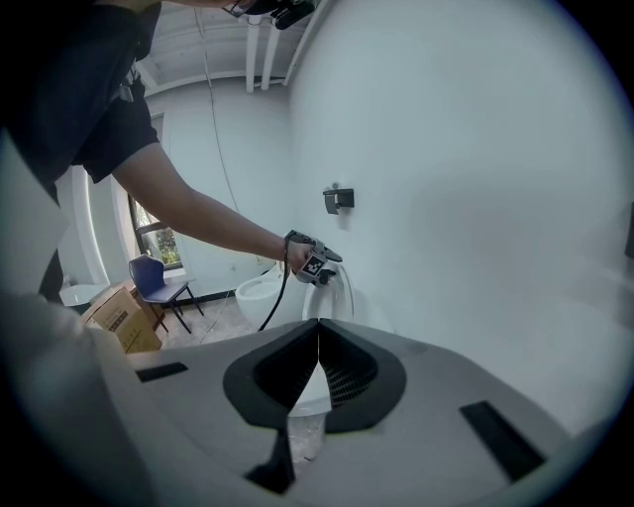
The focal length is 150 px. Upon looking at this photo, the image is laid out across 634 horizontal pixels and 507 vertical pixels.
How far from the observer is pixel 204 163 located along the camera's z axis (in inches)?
52.02

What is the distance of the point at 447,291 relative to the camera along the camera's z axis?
395 mm

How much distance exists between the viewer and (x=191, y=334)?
1.13m

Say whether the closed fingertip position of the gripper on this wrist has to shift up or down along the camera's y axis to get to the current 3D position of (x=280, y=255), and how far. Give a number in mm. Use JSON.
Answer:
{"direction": "up", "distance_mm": 39}

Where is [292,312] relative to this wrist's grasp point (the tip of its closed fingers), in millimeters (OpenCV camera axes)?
(-239, 483, 1121)

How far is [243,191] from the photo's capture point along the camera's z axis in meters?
1.57

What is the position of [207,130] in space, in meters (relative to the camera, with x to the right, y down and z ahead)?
(-1.324, -1.401, 1.211)

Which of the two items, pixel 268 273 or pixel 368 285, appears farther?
pixel 268 273

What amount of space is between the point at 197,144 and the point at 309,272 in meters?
2.08

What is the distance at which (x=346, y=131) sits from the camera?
0.68 metres

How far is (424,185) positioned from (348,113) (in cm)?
58.9

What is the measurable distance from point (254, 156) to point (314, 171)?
0.92 meters

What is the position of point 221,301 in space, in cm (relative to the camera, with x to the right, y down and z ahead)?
(-129.2, 66.3, 168.1)

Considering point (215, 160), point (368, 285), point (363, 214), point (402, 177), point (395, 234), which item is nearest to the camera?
point (402, 177)

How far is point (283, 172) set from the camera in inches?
66.10

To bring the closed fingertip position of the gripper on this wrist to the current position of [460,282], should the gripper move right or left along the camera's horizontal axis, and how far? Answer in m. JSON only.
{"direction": "right", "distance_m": 0.425}

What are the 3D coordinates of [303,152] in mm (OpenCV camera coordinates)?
(-169, -936, 1290)

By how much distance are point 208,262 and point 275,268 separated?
3.169ft

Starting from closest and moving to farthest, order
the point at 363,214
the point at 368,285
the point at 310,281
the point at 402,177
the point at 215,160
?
the point at 310,281
the point at 402,177
the point at 363,214
the point at 368,285
the point at 215,160

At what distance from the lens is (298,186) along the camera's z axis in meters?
1.63

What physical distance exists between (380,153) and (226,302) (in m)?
2.12

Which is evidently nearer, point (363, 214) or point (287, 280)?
point (363, 214)

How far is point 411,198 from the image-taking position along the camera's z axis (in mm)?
467

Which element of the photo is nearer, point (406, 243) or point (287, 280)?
point (406, 243)

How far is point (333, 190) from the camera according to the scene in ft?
2.46

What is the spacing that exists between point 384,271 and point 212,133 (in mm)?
2216

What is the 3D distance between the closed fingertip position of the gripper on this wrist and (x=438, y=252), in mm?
493
